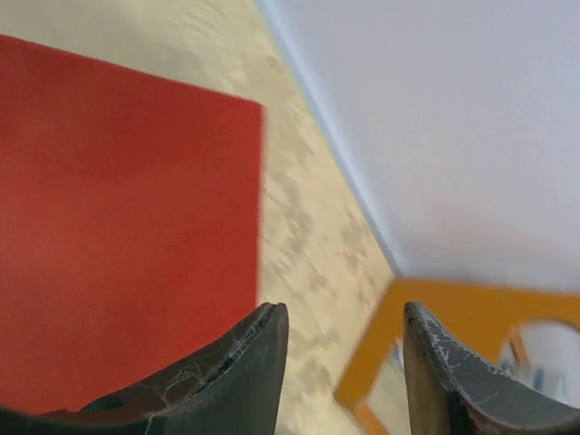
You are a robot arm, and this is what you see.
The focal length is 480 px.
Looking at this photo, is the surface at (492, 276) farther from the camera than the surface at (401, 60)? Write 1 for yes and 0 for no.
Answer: 1
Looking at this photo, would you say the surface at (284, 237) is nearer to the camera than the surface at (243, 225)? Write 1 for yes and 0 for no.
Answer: 0
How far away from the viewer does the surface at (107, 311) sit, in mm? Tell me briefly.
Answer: 296 millimetres or so.
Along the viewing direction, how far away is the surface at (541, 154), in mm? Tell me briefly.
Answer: Maybe 421 millimetres.
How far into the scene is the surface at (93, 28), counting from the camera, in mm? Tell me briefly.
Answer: I'd say 357 millimetres.
